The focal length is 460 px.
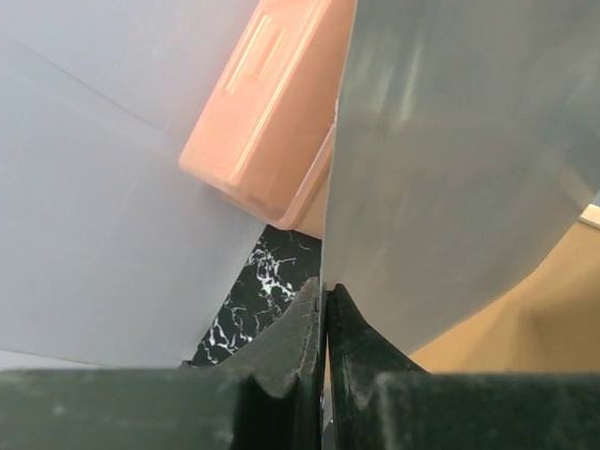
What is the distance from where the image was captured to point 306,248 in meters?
0.760

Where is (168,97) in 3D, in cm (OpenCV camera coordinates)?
(-20.2, -19.8, 73.4)

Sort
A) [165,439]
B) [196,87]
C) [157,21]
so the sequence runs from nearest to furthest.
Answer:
[165,439]
[157,21]
[196,87]

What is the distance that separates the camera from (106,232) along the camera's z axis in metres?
0.751

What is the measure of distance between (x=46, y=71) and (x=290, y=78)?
0.334 m

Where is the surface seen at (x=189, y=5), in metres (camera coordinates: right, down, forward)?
(-0.164, -0.330, 0.710)

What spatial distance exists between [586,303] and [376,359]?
438mm

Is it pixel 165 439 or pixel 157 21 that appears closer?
pixel 165 439

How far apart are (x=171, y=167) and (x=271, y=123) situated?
0.251 meters

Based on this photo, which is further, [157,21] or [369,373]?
[157,21]

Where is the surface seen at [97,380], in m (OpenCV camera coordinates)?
(-0.015, 0.011, 0.034)

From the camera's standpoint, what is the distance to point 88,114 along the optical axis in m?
0.685

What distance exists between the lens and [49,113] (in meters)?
0.660

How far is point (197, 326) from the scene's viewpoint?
892mm

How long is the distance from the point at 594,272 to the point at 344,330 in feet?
1.426

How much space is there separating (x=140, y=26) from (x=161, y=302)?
453 millimetres

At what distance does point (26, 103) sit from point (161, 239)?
0.278 metres

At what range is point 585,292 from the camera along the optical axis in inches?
16.93

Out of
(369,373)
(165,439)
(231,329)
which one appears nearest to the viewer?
(165,439)

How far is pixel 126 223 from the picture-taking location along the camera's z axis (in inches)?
29.96

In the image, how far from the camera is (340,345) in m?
0.092

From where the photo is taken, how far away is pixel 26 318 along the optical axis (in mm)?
727

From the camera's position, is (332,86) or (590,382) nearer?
(590,382)
